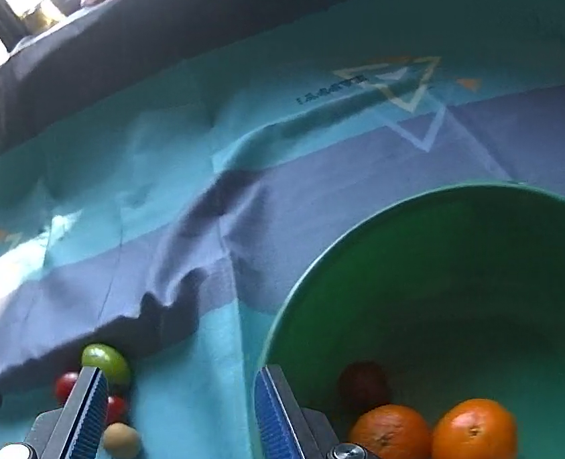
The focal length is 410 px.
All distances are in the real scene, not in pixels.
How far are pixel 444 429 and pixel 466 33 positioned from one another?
0.469 metres

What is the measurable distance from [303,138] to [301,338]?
0.258 metres

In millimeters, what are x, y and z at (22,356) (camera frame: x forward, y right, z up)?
(294, -222, -109)

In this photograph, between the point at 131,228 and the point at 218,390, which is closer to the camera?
the point at 218,390

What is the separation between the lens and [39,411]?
280 mm

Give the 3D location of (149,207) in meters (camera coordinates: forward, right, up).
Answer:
(0.428, -0.142, 0.025)

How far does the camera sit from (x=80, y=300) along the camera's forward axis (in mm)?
344

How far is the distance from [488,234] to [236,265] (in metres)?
0.171

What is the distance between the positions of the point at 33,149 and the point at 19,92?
0.097 meters

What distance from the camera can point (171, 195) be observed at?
0.429 metres

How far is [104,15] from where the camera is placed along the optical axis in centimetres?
49.8

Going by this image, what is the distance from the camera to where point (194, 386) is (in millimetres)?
258

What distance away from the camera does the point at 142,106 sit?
1.675ft

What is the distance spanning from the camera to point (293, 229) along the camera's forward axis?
13.27 inches

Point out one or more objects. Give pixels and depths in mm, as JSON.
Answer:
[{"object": "dark red fruit", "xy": [364, 384], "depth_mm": 214}]

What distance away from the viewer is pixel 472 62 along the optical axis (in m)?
0.434

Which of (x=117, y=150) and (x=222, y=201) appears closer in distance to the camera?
(x=222, y=201)

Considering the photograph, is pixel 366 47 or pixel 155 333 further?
pixel 366 47
